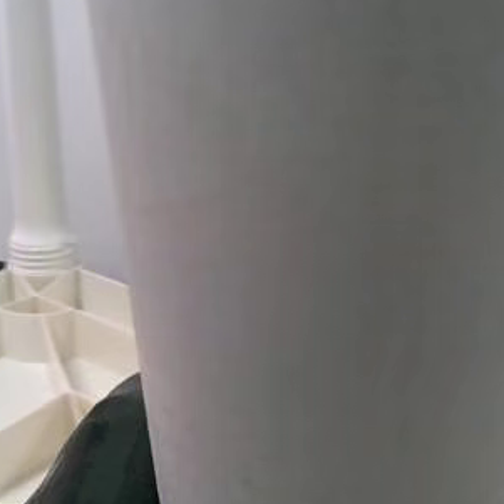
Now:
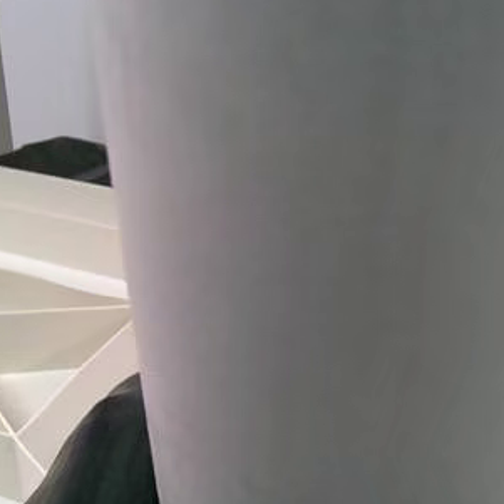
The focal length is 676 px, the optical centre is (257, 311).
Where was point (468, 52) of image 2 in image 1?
out of view
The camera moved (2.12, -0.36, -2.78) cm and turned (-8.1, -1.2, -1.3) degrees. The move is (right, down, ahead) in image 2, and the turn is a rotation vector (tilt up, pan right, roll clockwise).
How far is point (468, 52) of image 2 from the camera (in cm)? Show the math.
Match in image 1: out of view, so can't triangulate
Depth ≈ 4.4 cm
